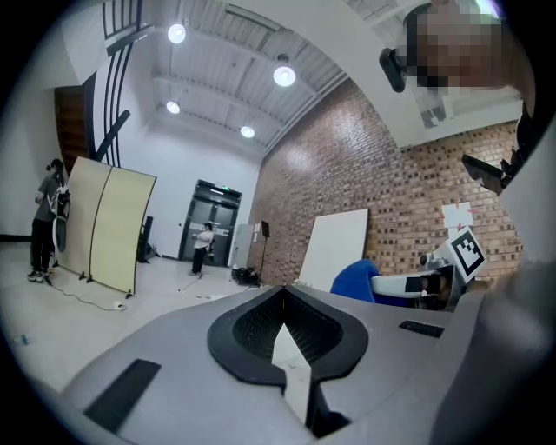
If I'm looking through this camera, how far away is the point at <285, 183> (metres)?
3.535 metres
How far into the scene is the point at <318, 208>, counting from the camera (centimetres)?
226.7 centimetres
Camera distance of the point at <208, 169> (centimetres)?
480.8 centimetres
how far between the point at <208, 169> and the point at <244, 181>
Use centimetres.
165.3 centimetres
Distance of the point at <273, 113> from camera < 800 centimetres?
Yes
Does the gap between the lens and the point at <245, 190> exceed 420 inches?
No
